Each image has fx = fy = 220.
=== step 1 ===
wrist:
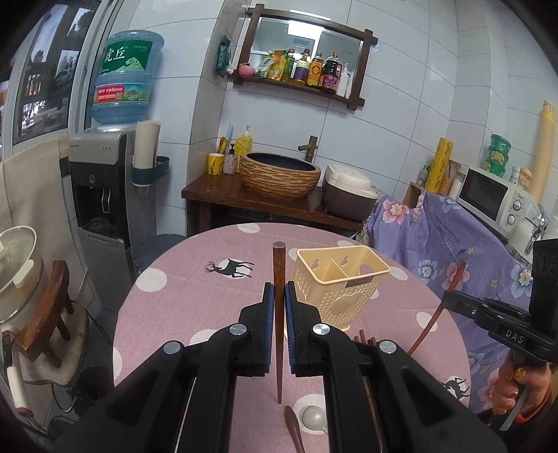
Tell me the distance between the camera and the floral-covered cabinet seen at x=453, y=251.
30.2 in
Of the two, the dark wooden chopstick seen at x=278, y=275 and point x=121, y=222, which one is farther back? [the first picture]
point x=121, y=222
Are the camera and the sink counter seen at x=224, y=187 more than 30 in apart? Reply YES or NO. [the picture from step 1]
YES
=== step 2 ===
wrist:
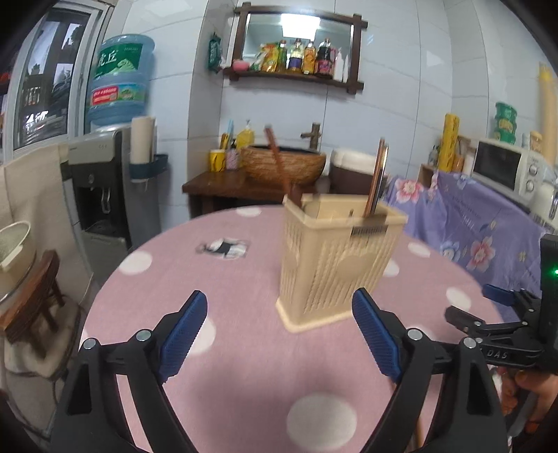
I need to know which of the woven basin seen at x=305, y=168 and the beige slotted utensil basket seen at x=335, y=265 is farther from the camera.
the woven basin
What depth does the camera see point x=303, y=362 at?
8.4 in
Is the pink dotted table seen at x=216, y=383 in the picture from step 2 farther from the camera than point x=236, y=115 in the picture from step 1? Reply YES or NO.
NO
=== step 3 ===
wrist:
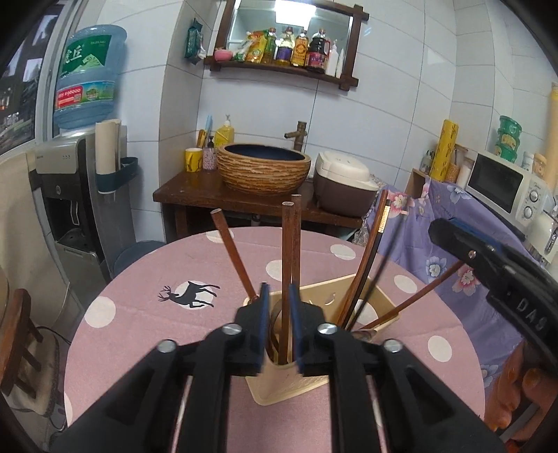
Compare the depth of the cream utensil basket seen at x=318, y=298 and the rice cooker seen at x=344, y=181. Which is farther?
the rice cooker
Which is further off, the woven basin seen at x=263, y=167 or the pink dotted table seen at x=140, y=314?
the woven basin
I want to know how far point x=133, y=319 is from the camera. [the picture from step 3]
10.5 in
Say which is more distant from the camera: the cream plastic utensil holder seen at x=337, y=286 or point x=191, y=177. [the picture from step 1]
point x=191, y=177
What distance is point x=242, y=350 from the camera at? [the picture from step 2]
8.7 in
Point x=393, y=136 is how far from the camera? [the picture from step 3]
39.5 in
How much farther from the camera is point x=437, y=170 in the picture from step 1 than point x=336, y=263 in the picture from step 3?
19.2 in
